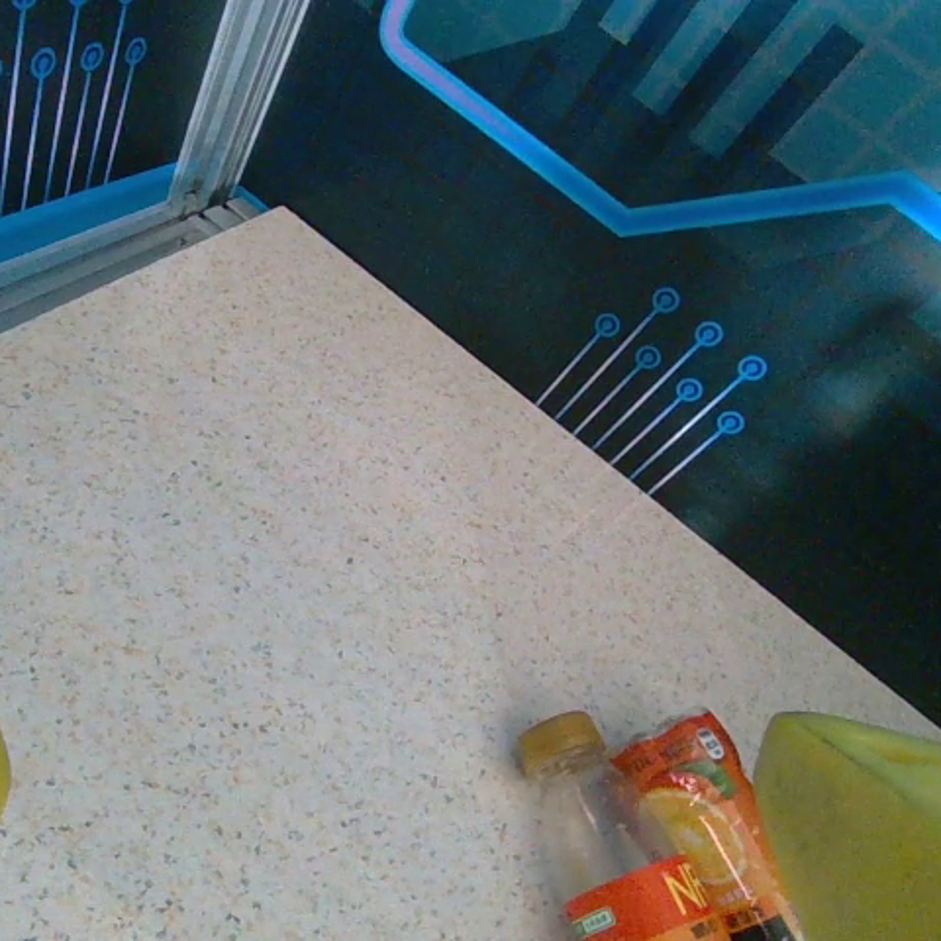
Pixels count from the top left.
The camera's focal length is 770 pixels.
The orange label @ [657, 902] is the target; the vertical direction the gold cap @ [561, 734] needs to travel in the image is down.
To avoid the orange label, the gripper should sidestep left.
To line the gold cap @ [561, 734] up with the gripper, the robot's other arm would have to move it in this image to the left.
